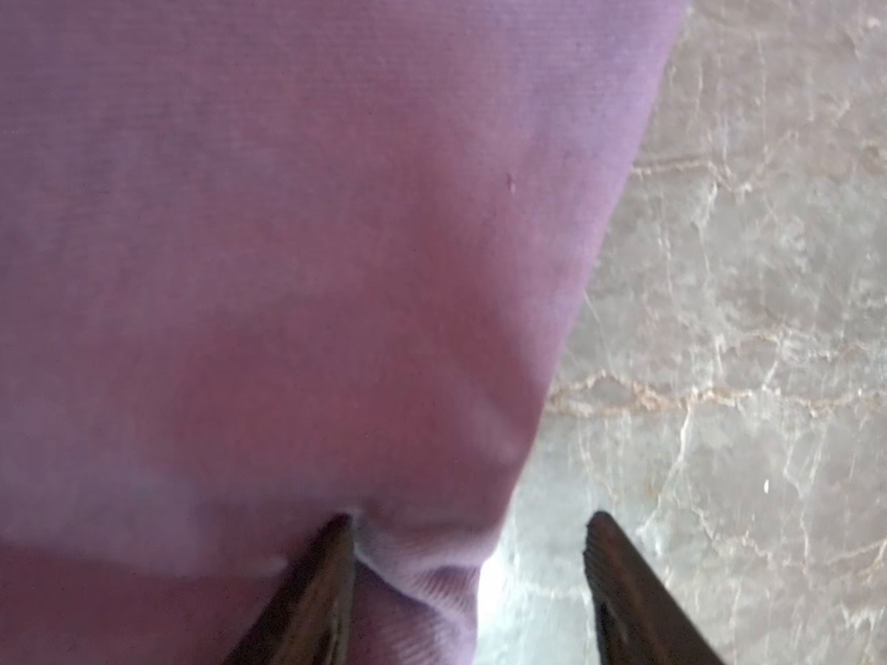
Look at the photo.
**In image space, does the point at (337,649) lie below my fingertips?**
yes

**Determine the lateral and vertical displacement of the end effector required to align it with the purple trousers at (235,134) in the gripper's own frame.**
left 42mm, then up 73mm

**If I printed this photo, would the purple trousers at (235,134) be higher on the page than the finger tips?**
yes

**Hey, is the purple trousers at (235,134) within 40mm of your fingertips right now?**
no

